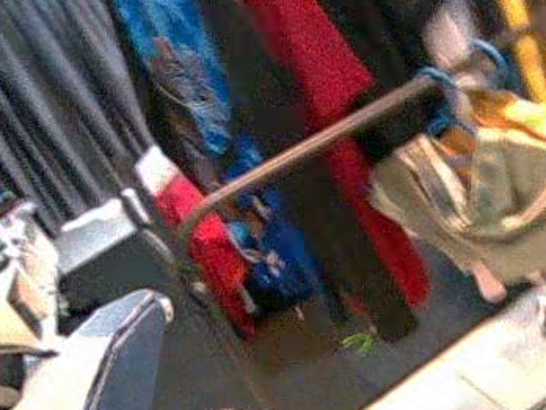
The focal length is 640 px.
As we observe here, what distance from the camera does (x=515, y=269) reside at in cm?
83.0

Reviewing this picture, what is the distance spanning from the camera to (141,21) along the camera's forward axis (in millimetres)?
873

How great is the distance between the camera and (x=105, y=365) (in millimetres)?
83

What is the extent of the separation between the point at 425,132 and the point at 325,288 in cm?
27.2

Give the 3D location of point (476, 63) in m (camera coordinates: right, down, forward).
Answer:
(0.264, -0.183, 0.820)

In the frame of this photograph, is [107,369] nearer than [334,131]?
Yes

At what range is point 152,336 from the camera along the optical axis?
0.102 meters

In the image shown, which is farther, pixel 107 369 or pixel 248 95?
pixel 248 95

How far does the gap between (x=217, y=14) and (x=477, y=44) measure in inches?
12.64

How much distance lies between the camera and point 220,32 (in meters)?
0.767

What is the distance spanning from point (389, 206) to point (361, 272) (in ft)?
0.331

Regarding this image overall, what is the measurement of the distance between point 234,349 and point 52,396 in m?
0.664

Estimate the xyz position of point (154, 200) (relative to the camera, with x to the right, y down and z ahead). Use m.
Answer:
(-0.129, -0.005, 0.707)

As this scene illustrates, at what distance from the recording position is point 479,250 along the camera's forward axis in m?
0.845

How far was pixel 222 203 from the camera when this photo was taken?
787 millimetres

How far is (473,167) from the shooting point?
2.640 feet

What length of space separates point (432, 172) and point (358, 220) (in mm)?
124

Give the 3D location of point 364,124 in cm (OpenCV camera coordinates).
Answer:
(10.9, -9.4, 75.4)

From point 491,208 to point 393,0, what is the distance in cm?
29.7

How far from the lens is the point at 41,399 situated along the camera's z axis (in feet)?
0.257
